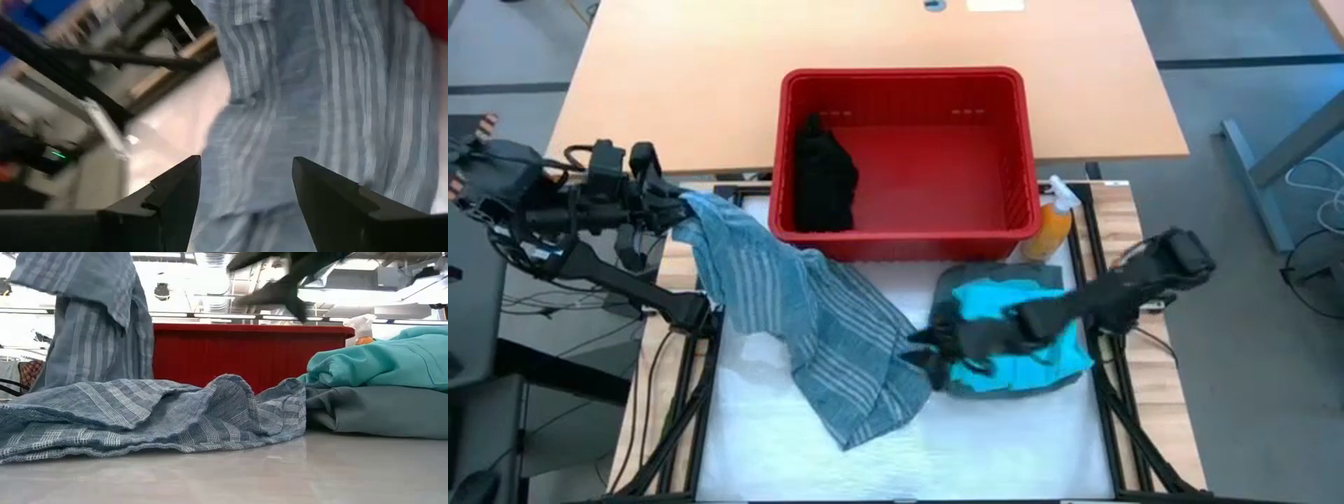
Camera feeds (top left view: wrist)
the cloth at column 336, row 98 left-right offset relative to the gripper (centimeters): 13.5 to the right
approach-axis distance from the jaw tips to the cloth at column 336, row 98 (centimeters): 19.3
